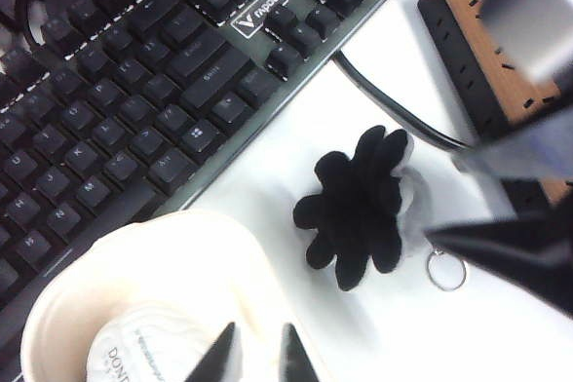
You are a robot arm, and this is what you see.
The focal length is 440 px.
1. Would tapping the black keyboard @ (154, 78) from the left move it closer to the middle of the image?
yes
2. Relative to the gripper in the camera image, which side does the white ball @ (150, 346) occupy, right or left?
left
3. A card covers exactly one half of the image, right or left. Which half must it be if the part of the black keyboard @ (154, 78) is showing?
right
